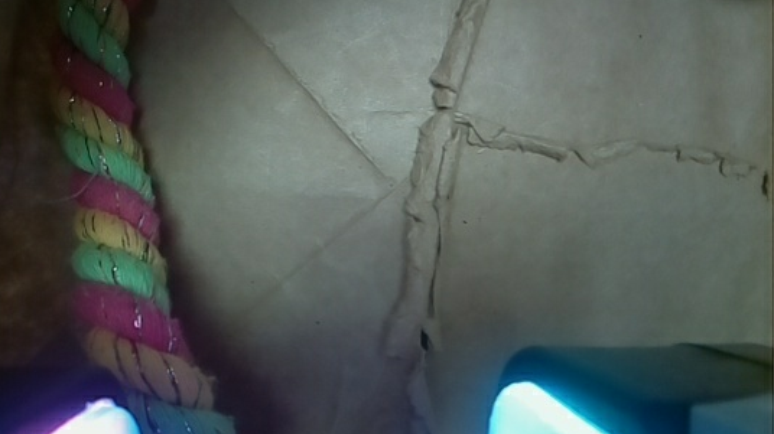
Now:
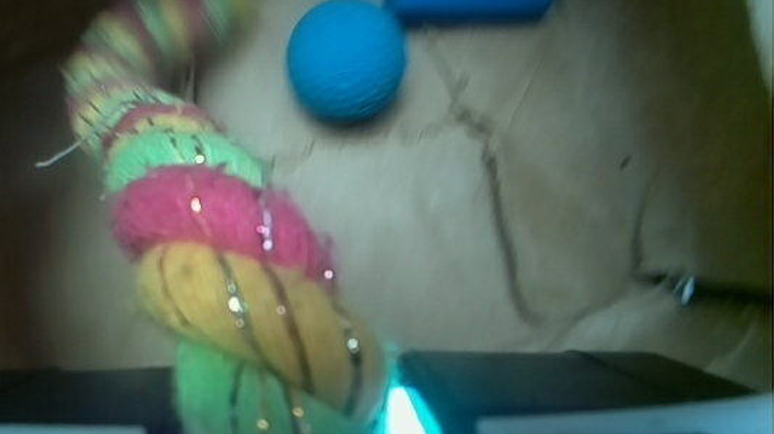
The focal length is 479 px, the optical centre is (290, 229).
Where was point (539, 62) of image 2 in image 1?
out of view
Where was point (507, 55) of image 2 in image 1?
out of view
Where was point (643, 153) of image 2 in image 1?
out of view
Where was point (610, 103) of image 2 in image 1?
out of view
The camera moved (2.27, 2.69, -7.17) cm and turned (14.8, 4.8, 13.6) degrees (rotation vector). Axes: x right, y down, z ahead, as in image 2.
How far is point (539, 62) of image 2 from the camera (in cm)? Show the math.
Match in image 1: out of view, so can't triangulate
Depth ~ 18.4 cm
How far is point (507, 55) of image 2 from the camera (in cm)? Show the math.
Match in image 1: out of view, so can't triangulate
Depth ~ 18.5 cm
